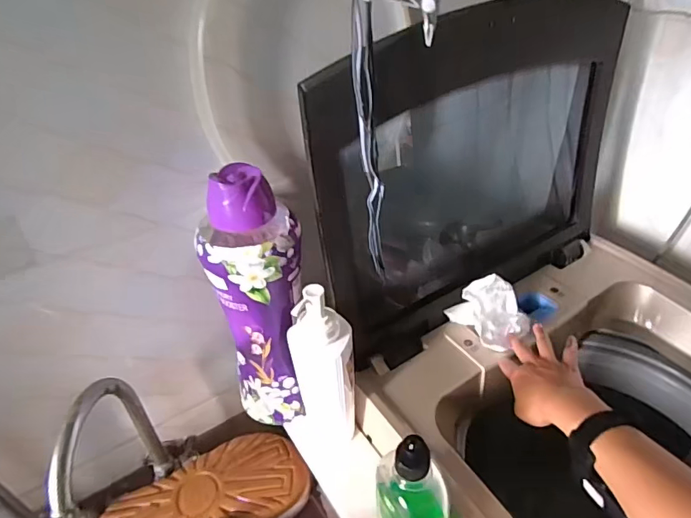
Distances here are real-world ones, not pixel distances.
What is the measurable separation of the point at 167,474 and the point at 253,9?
0.585m

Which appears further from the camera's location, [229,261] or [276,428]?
[276,428]

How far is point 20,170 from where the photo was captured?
1.464 ft

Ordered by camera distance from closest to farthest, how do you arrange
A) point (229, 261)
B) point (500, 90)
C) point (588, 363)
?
1. point (229, 261)
2. point (500, 90)
3. point (588, 363)

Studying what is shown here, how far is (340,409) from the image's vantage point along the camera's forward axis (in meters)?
0.576

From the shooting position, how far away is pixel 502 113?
0.780m

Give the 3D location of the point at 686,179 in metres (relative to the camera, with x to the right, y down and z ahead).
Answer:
(0.566, -0.132, 0.779)

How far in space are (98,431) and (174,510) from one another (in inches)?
6.10

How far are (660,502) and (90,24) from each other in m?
0.644

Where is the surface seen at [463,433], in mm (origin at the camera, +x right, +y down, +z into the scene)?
(177, 261, 716)

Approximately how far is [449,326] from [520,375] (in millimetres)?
177

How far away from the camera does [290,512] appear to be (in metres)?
0.629

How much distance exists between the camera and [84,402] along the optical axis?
500mm

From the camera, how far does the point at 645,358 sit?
0.757 m

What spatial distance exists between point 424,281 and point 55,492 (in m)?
0.530

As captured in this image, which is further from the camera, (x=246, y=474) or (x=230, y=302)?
(x=246, y=474)

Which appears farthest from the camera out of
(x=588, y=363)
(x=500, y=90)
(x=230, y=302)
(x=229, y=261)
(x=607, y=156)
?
(x=607, y=156)

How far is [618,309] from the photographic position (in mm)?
769

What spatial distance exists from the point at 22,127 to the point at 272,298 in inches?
10.90

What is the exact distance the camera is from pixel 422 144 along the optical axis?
2.265ft

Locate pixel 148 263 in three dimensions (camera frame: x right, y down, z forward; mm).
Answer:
(-218, 5, 547)

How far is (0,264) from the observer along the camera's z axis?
48.1 cm

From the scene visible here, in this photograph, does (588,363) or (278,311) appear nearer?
(278,311)
